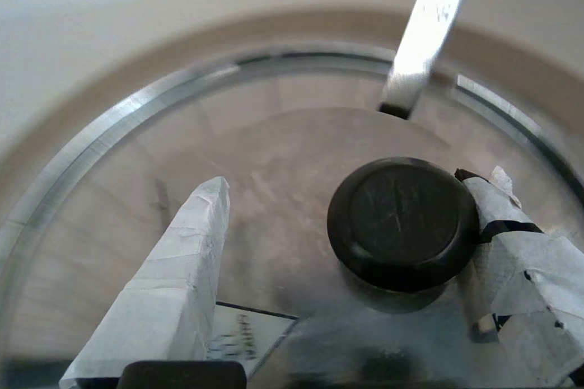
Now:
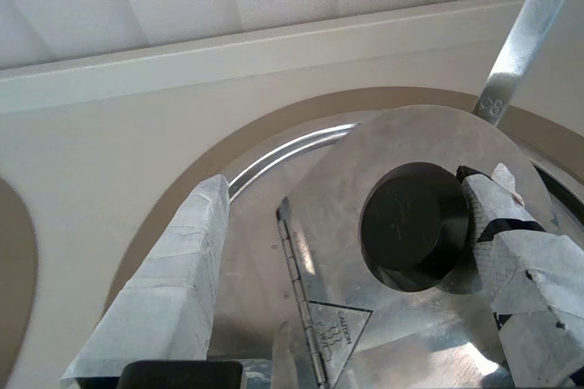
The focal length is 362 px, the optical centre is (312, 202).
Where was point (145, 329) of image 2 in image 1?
on the gripper
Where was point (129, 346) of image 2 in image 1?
on the gripper
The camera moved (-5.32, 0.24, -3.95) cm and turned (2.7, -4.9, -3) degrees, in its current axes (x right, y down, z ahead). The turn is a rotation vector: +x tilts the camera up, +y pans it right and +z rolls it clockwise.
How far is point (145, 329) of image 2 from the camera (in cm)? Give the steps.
Match in image 1: it moves with the camera, so can't triangulate
Depth ≈ 6.6 cm
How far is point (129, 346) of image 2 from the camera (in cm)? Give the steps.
Match in image 1: it moves with the camera, so can't triangulate
Depth ≈ 6.3 cm
